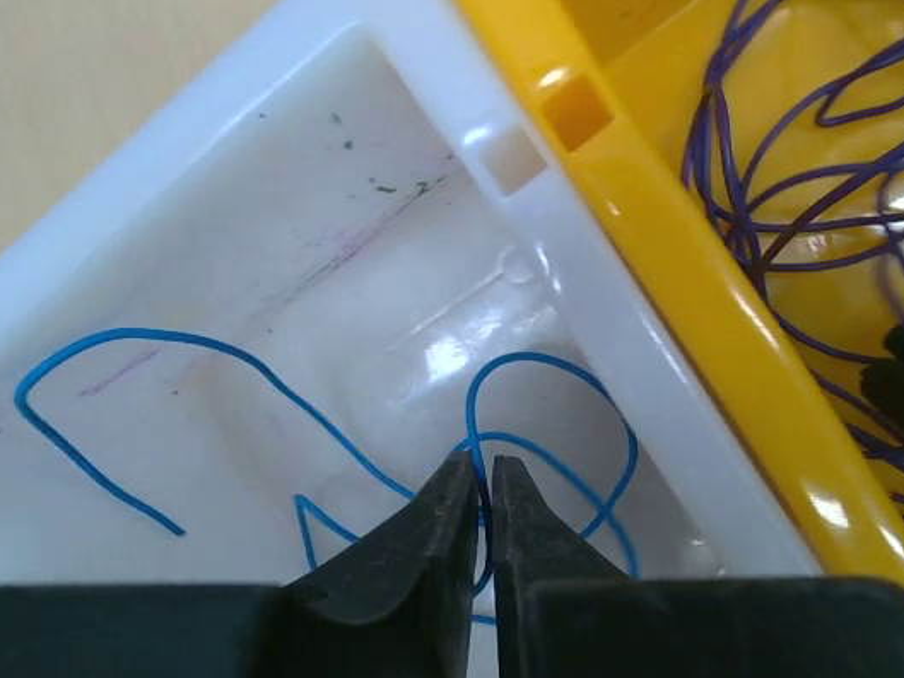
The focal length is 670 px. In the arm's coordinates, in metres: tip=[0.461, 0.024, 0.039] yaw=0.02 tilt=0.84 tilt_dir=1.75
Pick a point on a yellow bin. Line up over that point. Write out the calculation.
Yellow bin: at (561, 36)
Going straight down, the gripper lands at: (497, 455)
Gap right in the picture: about 0.024 m
Gap up in the picture: about 0.064 m
Picture right, in the arm's axes = (cos(yaw), sin(yaw)) = (cos(0.02), sin(0.02)) = (1.000, 0.020)
Picture up, in the arm's axes = (-sin(yaw), cos(yaw)) = (-0.020, 1.000)
Move = gap right * picture right + gap up * picture up = 0.024 * (1.000, 0.020) + 0.064 * (-0.020, 1.000) = (0.023, 0.064) m
Target = tip + move = (0.461, 0.024) + (0.023, 0.064) = (0.484, 0.088) m
Distance to move = sqrt(0.023^2 + 0.064^2) = 0.068 m
Lined up before the move (within 0.02 m)? 0.068 >= 0.02, so no
